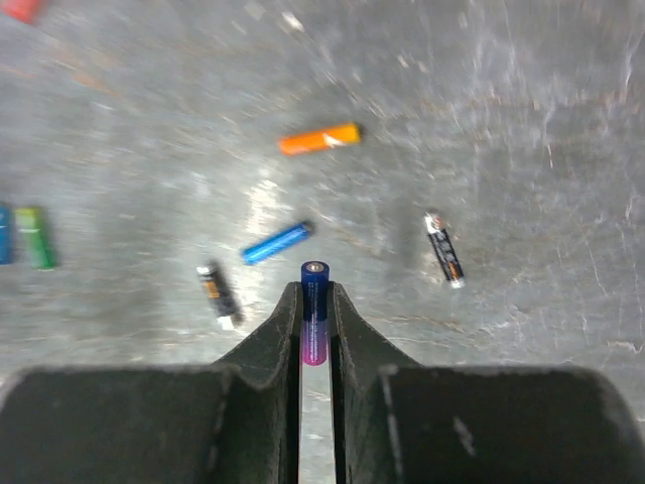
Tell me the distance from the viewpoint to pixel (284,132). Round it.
9 in
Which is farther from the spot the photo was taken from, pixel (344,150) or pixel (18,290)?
pixel (18,290)
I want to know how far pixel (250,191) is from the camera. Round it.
9 in
